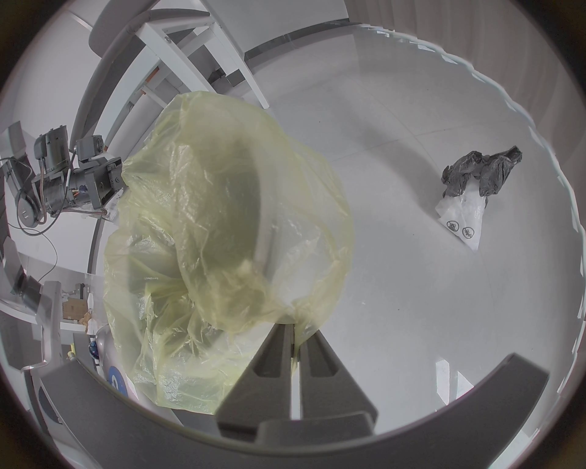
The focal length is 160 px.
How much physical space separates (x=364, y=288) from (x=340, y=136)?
37.7 cm

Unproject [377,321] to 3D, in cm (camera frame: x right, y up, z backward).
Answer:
(15.1, -15.4, -24.1)

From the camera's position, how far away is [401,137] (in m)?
0.310

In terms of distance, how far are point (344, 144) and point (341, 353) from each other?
47.0 centimetres

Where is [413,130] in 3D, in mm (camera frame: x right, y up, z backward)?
(312, 271, -301)

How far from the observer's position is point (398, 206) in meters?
0.279

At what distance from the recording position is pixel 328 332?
0.875 feet

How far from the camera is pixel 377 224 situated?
0.942ft

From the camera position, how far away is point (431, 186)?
26.0 centimetres

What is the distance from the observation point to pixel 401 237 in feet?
0.863

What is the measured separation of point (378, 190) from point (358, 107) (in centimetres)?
30.9

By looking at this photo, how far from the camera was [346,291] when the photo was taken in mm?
276

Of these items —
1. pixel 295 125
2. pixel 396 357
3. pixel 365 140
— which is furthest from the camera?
pixel 295 125

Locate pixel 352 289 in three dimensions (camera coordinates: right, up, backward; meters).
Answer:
(0.111, -0.101, -0.273)

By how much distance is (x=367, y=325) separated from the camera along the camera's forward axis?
0.805ft

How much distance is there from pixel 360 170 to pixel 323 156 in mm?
104

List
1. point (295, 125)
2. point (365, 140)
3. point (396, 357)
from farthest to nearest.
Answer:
point (295, 125) → point (365, 140) → point (396, 357)

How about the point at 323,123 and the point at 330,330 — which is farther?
the point at 323,123

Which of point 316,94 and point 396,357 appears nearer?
point 396,357

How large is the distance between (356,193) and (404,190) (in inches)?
4.02

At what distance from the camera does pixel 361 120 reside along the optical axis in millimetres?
365

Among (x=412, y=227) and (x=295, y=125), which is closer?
(x=412, y=227)

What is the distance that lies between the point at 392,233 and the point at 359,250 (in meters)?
0.073
